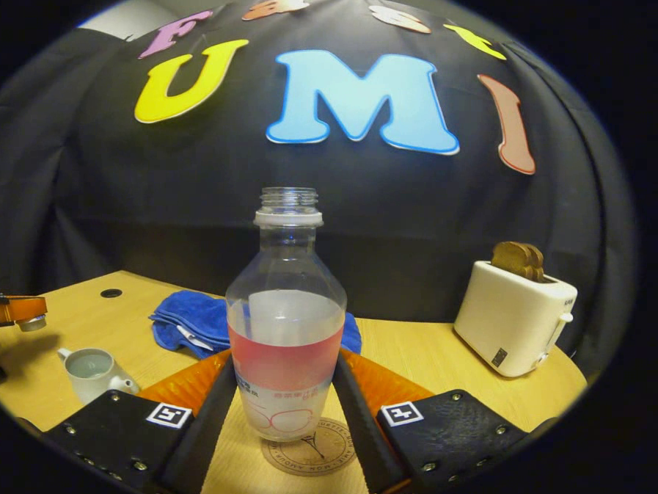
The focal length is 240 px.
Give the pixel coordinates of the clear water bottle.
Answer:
(287,305)

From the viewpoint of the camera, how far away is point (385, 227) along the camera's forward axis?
1.351 feet

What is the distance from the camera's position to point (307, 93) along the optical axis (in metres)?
0.376

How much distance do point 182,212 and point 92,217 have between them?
430mm

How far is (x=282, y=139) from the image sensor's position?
15.45 inches

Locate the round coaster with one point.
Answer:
(320, 452)

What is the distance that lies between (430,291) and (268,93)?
21.89 inches

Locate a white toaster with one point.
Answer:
(514, 317)

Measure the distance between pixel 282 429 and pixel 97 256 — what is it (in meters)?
0.851

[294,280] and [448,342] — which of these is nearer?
[294,280]

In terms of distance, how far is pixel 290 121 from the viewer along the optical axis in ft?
1.266

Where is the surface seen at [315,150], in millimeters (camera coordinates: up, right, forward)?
(197, -17, 394)

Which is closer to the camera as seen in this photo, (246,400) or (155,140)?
(246,400)

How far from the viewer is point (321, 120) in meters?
0.383

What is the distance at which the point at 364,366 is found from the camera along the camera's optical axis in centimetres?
11.1

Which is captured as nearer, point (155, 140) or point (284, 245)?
point (284, 245)

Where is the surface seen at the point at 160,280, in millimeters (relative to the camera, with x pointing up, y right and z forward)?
(-95, -424, 486)

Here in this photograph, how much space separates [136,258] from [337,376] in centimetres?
63.5

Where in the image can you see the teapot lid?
[32,322]

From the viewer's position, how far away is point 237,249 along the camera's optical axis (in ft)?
1.460

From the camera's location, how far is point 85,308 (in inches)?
10.84
